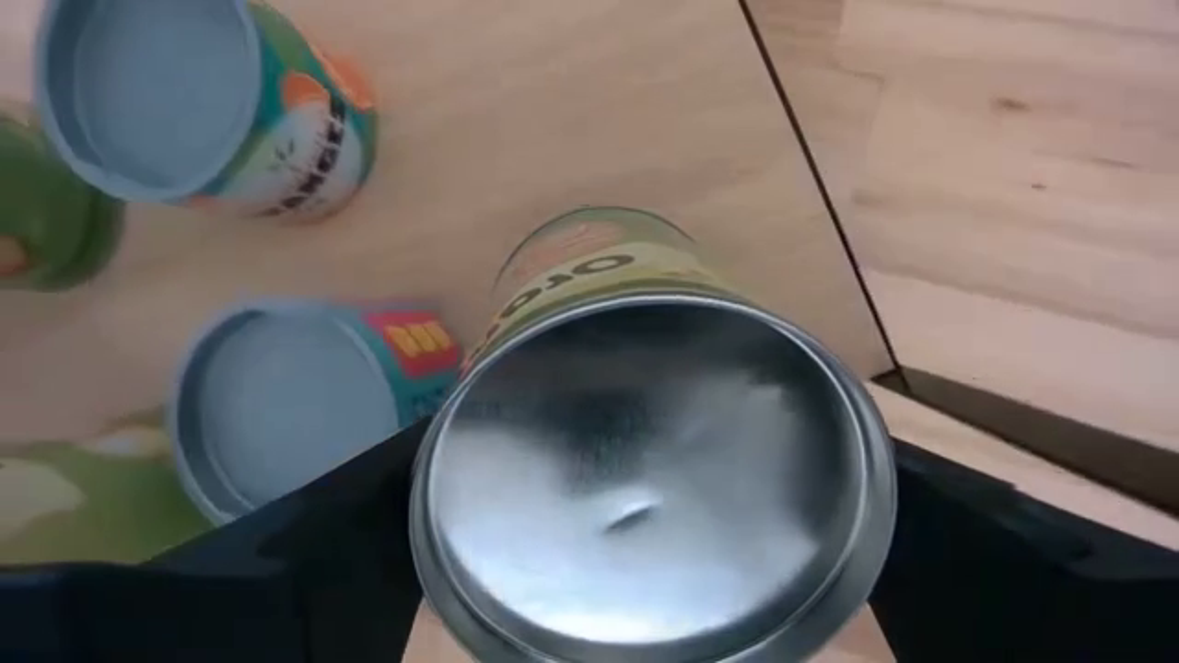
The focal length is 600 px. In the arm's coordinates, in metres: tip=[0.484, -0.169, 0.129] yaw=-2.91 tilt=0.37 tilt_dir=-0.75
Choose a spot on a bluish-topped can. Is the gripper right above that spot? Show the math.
Bluish-topped can: pixel (314, 376)
Spot straight below the gripper: (642, 438)
Error right in the picture ~ -0.088 m
Error up in the picture ~ 0.006 m
Picture right, in the arm's axes = (cos(yaw), sin(yaw)) = (cos(-2.91), sin(-2.91)) = (-0.973, -0.230)
Picture up, in the arm's axes = (-sin(yaw), cos(yaw)) = (0.230, -0.973)
Move = error right * picture right + error up * picture up = -0.088 * (-0.973, -0.230) + 0.006 * (0.230, -0.973) = (0.087, 0.014) m
Target = tip + move = (0.484, -0.169) + (0.087, 0.014) = (0.571, -0.155) m
Length of the move = sqrt(0.087**2 + 0.014**2) = 0.088 m
Lined up (within 0.02 m)? 0.088 >= 0.02, so no
